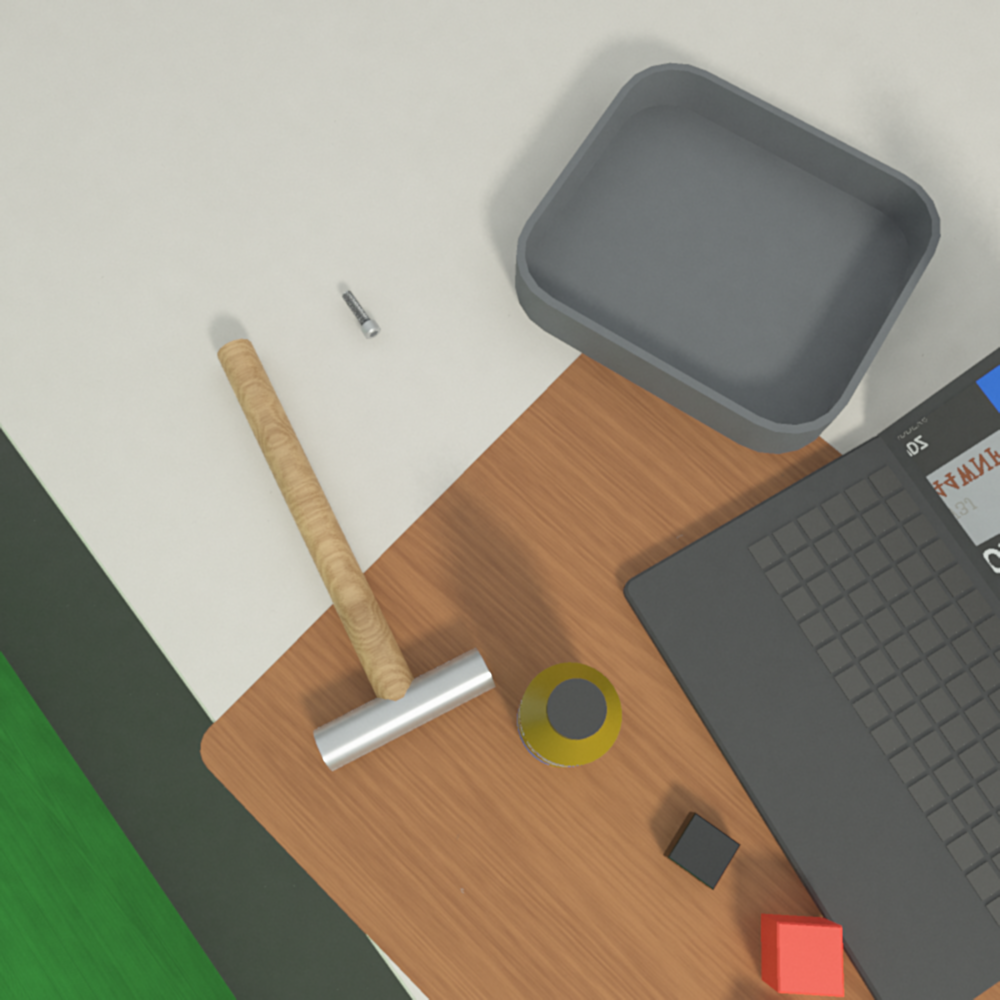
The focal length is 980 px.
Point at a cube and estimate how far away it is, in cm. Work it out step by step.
Pixel: (802, 955)
Opposite edges: (761, 955), (842, 955)
Size in the image = 842 − 761 = 81 px
Actual size ≈ 4.5 cm
Distance = focal length × actual size ÷ size in the image = 980 × 4.5 ÷ 81 = 54.4 cm
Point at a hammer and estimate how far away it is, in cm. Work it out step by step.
Pixel: (346, 586)
Opposite edges: (218, 352), (413, 728)
Size in the image = √((413 − 218)² + (728 − 352)²) = 424 px
Actual size ≈ 28.0 cm
Distance = focal length × actual size ÷ size in the image = 980 × 28.0 ÷ 424 = 64.7 cm
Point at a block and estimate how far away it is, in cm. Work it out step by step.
Pixel: (701, 850)
Opposite edges: (676, 832), (726, 867)
Size in the image = √((726 − 676)² + (867 − 832)²) = 61 px
Actual size ≈ 3.5 cm
Distance = focal length × actual size ÷ size in the image = 980 × 3.5 ÷ 61 = 56.2 cm
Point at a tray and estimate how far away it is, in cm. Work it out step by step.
Pixel: (725, 256)
Opposite edges: (568, 162), (881, 344)
Size in the image = √((881 − 568)² + (344 − 162)²) = 362 px
Actual size ≈ 24.2 cm
Distance = focal length × actual size ÷ size in the image = 980 × 24.2 ÷ 362 = 65.5 cm
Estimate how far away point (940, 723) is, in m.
0.60
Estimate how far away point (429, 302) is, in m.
0.69
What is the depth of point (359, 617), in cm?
60.4
